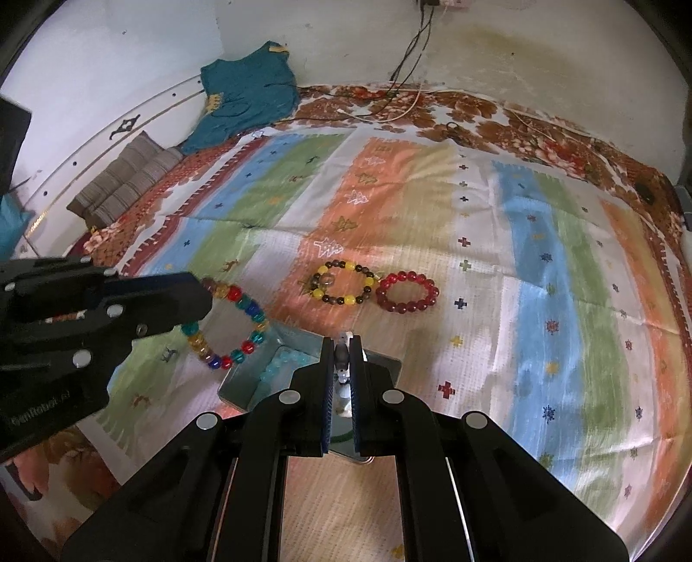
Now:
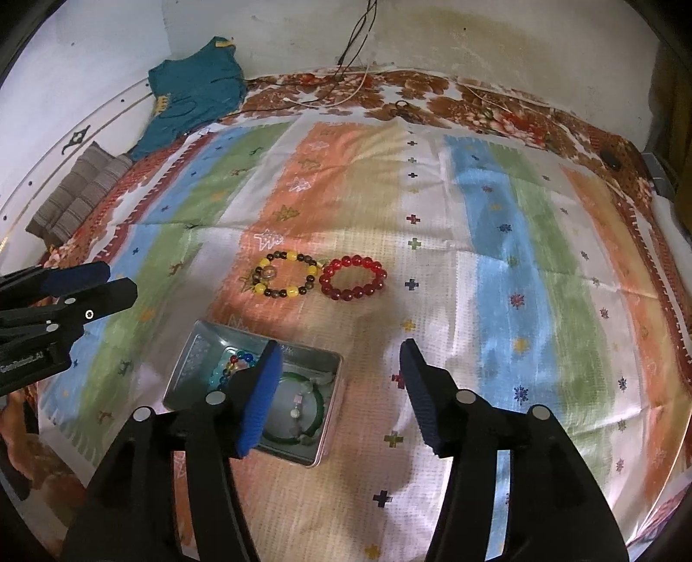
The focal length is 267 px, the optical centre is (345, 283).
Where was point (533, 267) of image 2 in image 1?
[569, 296]
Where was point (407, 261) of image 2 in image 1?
[458, 281]
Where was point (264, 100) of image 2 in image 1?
[317, 110]
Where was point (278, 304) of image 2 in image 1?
[334, 310]
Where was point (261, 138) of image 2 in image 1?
[316, 148]
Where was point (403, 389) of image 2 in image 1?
[448, 399]
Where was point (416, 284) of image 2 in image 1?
[465, 304]
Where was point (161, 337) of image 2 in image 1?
[212, 330]
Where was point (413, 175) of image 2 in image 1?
[464, 199]
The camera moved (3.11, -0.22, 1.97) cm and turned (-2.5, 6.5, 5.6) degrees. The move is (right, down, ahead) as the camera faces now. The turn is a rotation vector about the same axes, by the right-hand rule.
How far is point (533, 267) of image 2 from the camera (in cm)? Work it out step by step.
Same point in image 1: (569, 296)
Lens distortion: too large to triangulate
Depth by eye ≈ 30.4 cm
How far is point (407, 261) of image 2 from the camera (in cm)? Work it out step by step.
Same point in image 1: (458, 281)
Lens distortion: too large to triangulate
Depth by eye ≈ 31.8 cm
